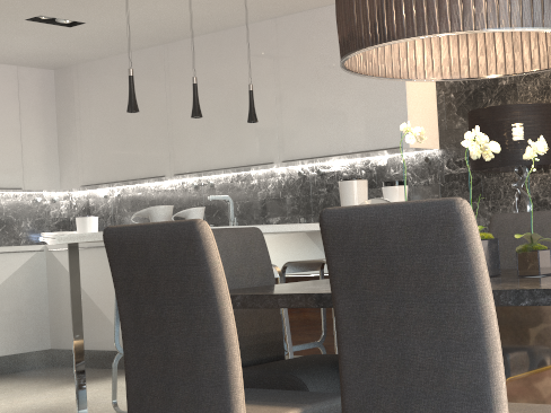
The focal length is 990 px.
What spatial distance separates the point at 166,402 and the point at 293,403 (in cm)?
32

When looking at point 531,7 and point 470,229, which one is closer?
point 470,229

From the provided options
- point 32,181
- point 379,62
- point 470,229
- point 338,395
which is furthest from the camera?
point 32,181

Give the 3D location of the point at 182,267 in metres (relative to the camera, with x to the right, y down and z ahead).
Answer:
(-0.21, 0.14, 2.36)

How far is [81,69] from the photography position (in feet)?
28.3

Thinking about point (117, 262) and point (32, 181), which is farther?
point (32, 181)

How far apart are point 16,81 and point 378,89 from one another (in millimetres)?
3501

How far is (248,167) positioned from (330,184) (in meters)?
0.62

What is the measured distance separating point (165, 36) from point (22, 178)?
6.18 ft

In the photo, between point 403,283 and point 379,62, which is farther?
point 379,62

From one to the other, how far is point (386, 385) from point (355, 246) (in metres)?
0.29

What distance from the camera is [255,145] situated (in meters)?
7.30

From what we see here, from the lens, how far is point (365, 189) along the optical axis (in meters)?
6.44

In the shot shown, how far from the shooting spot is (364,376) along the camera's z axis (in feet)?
6.71

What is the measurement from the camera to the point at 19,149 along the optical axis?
860 cm

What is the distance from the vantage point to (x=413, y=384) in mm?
1955

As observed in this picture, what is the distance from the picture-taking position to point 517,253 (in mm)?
2774

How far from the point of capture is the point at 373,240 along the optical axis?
1.97m

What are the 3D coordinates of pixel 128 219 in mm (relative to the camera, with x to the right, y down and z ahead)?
(-1244, 113, 8779)

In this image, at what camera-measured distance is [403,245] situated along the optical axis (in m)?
1.92

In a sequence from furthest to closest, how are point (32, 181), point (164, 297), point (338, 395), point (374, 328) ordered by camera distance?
point (32, 181)
point (338, 395)
point (164, 297)
point (374, 328)

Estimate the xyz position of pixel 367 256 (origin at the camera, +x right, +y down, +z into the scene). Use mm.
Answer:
(185, 101, 1989)

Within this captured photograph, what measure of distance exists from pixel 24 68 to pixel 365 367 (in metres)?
7.18
